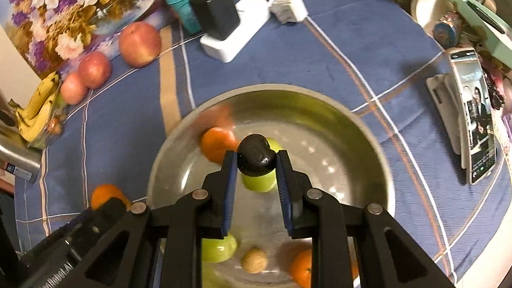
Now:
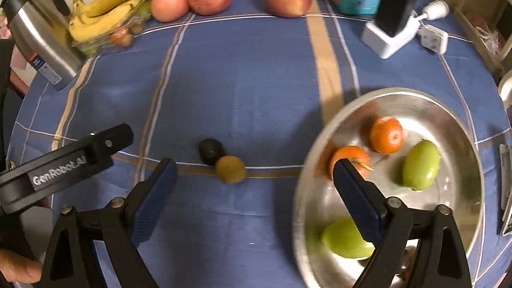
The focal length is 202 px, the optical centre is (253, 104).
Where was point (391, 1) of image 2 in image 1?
[201, 10]
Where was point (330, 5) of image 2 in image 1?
[183, 31]
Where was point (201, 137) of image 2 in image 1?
hidden
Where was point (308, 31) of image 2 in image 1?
[159, 71]
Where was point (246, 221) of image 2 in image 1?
hidden
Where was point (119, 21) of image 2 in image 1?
[47, 117]
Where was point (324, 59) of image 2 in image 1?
[167, 94]
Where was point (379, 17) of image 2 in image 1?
[205, 28]
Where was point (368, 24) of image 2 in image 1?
[202, 38]
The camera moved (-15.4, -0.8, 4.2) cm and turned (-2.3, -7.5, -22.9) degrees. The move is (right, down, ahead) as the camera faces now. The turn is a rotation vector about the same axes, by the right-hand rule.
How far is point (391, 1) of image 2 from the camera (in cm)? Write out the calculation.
Match in image 1: (201, 10)
Lens distortion: too large to triangulate
Depth by eye ≈ 17.8 cm
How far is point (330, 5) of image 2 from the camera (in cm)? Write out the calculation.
Match in image 1: (183, 31)
Lens distortion: too large to triangulate
Depth by eye ≈ 29.9 cm
